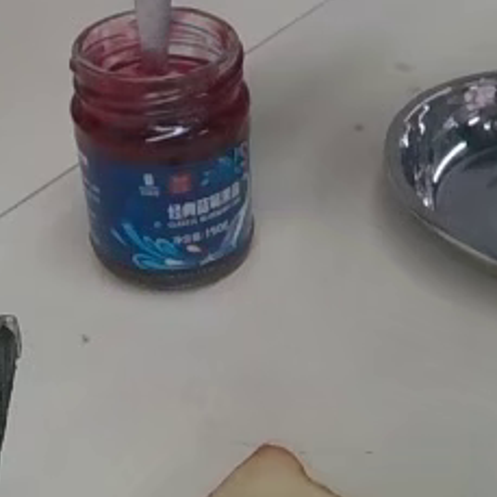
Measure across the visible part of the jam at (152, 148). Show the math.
True size ≈ 5.2 cm
Endpoints: (78, 151), (247, 145)
Size in the image = √((247 - 78)² + (151 - 145)²) = 169 px
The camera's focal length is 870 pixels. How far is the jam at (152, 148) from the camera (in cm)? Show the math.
Distance from the camera = focal length × true size / size in the image = 870 × 5.2 / 169 = 26.8 cm
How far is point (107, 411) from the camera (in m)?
0.253
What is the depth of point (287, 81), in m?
0.407
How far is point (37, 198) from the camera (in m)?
0.337
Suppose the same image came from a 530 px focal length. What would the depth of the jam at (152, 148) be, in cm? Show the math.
Distance from the camera = focal length × true size / size in the image = 530 × 5.2 / 169 = 16.3 cm
